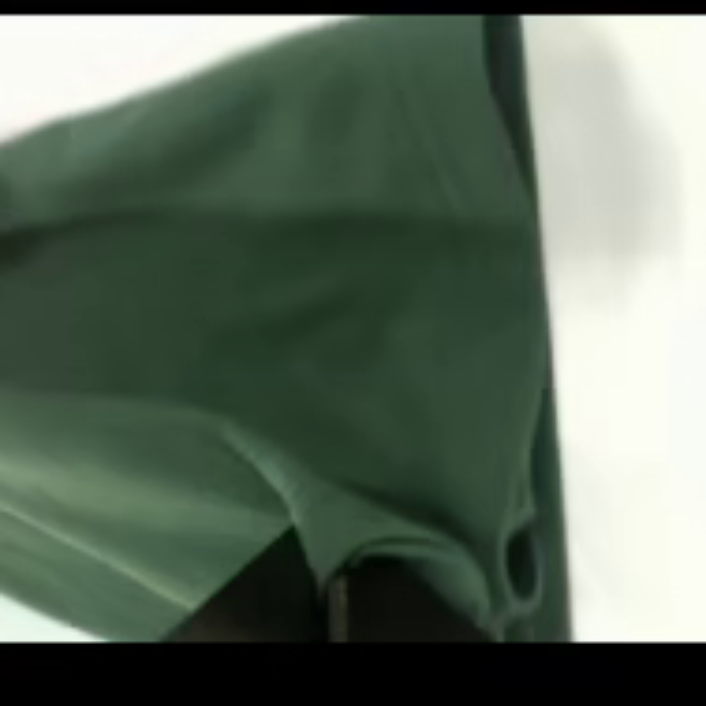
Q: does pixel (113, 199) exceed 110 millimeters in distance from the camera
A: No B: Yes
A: B
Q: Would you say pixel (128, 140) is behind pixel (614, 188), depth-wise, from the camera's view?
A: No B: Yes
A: B
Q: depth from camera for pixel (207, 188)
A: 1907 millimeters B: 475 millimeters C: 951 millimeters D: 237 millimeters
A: D
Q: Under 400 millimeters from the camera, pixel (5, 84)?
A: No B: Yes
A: B
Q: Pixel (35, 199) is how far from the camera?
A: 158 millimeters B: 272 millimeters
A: B
